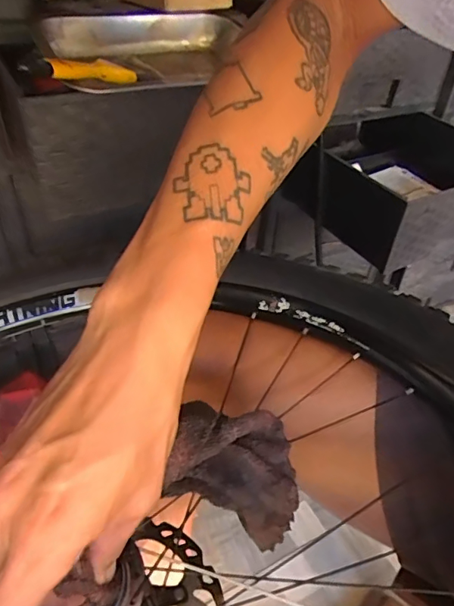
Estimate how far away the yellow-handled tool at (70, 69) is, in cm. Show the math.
Edges: (17, 66), (135, 73)
Real span parallel to the image plane ≈ 10.7 cm
Span in the image = √((135 − 17)² + (73 − 66)²) = 118 px
Focal length ≈ 480 px
Distance = focal length × real span / span in the image = 480 × 10.7 / 118 = 43.5 cm
